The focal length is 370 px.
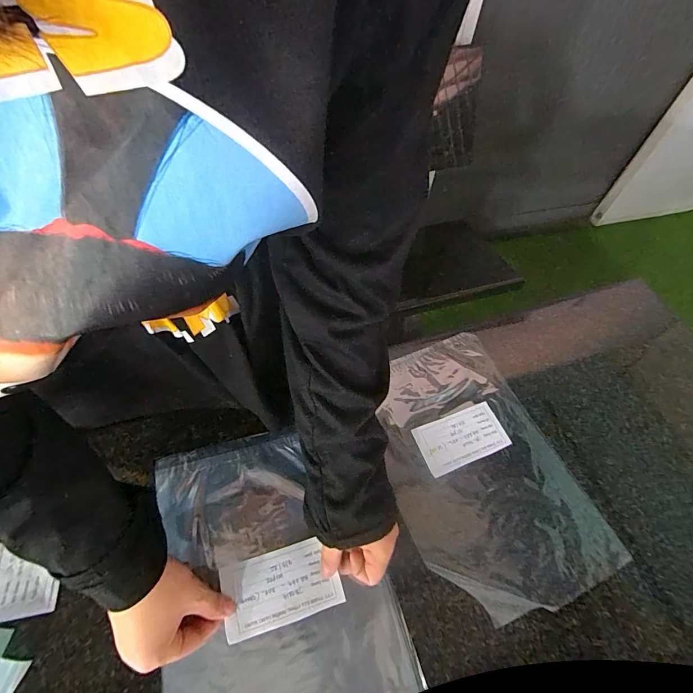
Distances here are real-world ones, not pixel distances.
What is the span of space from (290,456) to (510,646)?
264mm

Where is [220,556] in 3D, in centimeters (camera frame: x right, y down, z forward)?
(-11.9, 19.8, 35.0)

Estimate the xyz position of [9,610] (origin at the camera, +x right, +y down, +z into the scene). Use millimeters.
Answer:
(-295, 230, 324)

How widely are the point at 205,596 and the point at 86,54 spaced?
350 millimetres

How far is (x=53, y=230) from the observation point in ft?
0.39

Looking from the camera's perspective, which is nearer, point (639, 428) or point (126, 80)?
point (126, 80)

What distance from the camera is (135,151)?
4.18 inches

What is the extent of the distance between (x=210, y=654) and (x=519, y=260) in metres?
1.48

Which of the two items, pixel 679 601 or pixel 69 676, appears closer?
pixel 69 676

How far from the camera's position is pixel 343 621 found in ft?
1.09

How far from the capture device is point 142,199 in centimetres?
11.2

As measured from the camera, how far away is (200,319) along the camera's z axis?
262 millimetres

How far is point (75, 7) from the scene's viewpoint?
0.09m

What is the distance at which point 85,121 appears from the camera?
105mm

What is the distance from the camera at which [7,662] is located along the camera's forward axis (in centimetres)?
29.9

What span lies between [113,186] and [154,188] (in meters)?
0.01

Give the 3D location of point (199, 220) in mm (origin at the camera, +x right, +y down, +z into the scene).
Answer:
(-47, -40, 119)

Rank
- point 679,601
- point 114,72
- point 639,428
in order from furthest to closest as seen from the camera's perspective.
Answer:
1. point 639,428
2. point 679,601
3. point 114,72

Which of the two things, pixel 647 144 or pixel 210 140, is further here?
pixel 647 144

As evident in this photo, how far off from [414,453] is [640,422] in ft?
0.96

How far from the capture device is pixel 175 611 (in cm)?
28.3

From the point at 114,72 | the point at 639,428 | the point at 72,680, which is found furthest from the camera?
the point at 639,428
